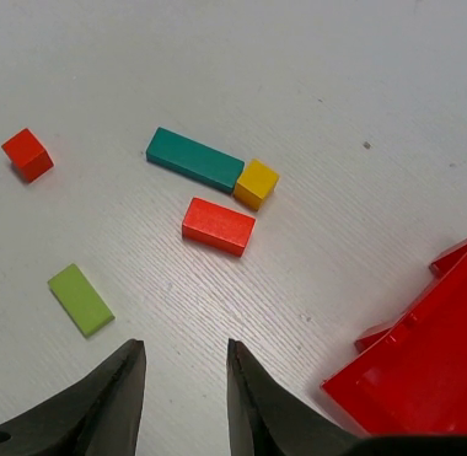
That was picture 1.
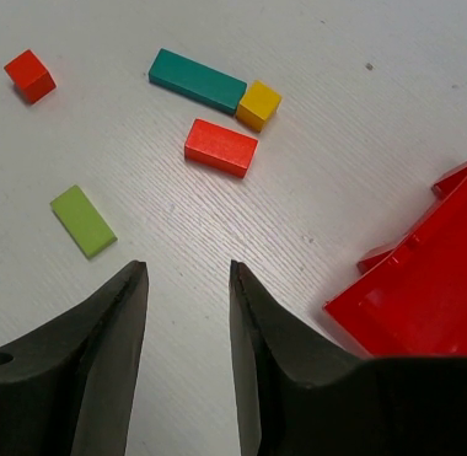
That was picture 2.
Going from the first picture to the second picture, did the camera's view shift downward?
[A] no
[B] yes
B
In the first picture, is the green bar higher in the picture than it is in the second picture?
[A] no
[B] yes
A
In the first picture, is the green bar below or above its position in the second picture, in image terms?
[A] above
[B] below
B
